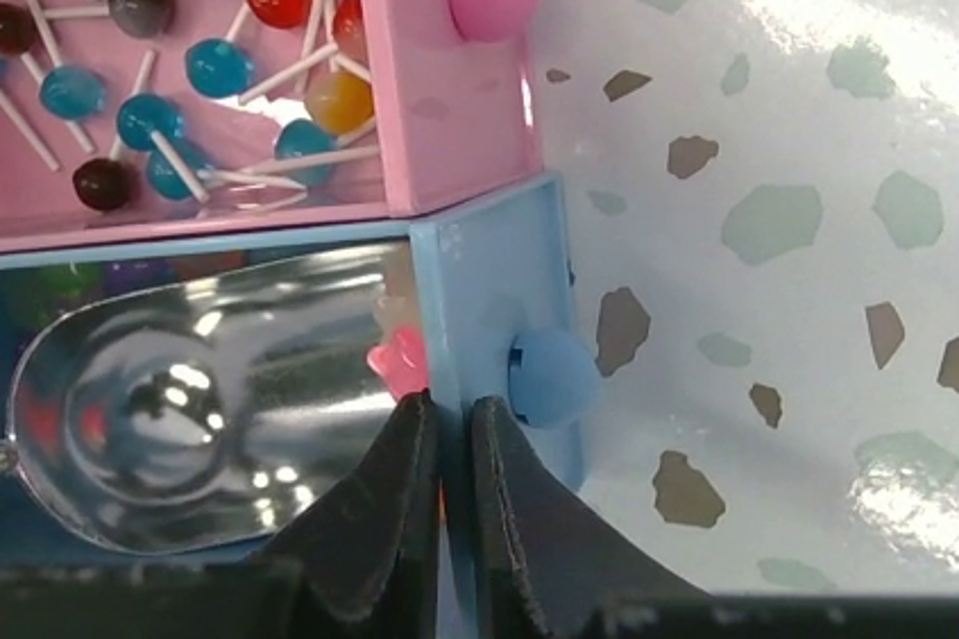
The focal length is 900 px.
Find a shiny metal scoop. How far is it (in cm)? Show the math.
Location: (182, 415)
Opposite edges: (132, 296), (188, 548)
Apparent span = sqrt((188 - 132)^2 + (548 - 296)^2) = 258 px
Physical span: about 5.7 cm
Distance from the camera = focal length * physical span / apparent span = 900 * 5.7 / 258 = 19.9 cm
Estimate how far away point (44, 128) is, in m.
0.242
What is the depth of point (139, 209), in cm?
23.1
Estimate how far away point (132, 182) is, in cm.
23.4
